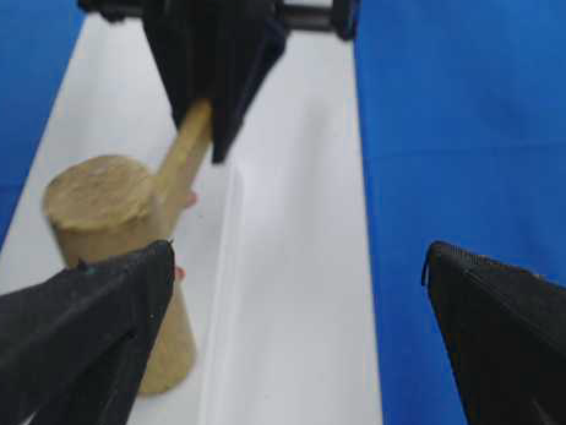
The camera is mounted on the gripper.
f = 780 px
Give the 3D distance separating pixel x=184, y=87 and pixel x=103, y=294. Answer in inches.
Roughly 9.2 in in a straight line.
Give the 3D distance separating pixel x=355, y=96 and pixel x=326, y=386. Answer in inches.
Roughly 9.6 in in a straight line.
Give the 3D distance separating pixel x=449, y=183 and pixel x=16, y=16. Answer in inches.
Roughly 16.5 in in a straight line.
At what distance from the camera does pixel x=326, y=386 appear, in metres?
That's 0.396 m.
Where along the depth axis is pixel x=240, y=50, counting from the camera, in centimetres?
About 33.9 cm from the camera.
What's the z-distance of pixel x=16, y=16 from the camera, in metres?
I'd estimate 0.689 m.
